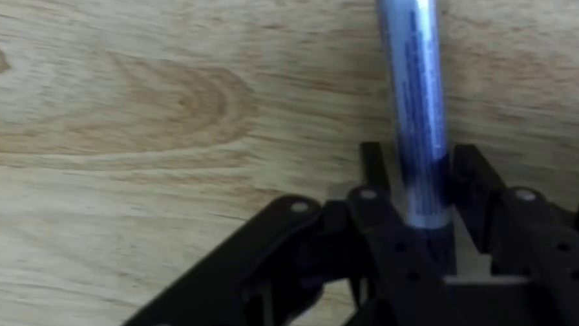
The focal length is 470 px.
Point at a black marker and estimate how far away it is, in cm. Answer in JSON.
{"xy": [415, 66], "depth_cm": 14.8}
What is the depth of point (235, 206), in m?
0.190
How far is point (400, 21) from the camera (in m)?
0.144
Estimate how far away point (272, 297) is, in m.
0.107
